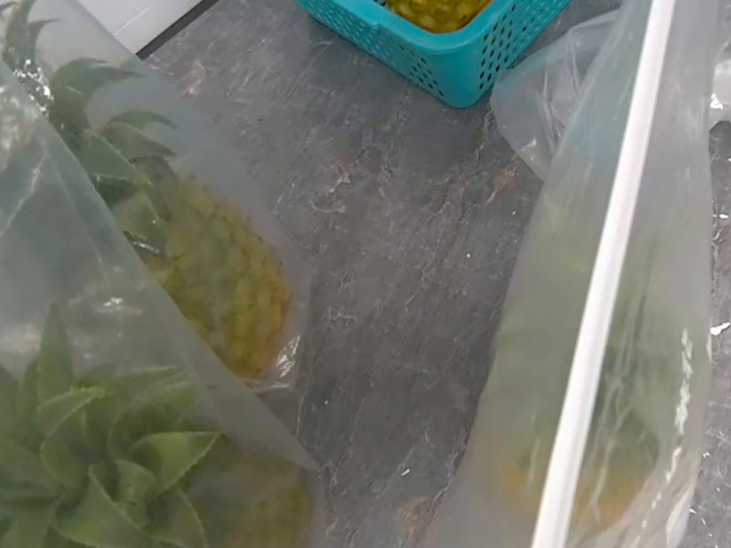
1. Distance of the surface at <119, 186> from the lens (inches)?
roughly 12.3 inches
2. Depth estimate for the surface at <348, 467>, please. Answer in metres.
roughly 0.429 metres
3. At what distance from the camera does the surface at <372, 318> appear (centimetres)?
roughly 47.1 centimetres
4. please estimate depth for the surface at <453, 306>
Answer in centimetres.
roughly 46.0 centimetres
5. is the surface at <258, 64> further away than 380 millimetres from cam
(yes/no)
yes
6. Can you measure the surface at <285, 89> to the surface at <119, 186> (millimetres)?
roughly 298 millimetres
